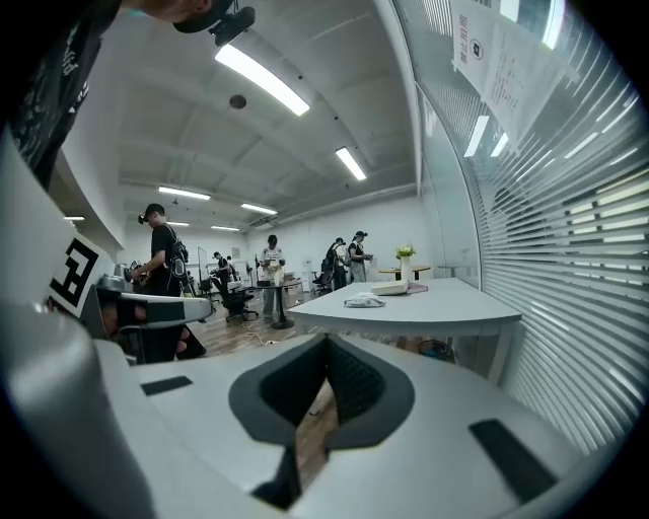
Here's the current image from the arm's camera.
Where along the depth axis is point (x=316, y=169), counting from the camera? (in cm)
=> 420.3 cm
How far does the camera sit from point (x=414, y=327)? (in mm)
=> 487 mm
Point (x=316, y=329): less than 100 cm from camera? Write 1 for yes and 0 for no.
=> 0
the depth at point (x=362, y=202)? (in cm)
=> 473.9 cm
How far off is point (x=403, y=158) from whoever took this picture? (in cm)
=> 354.1 cm
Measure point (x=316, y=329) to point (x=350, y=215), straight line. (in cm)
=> 384.4 cm
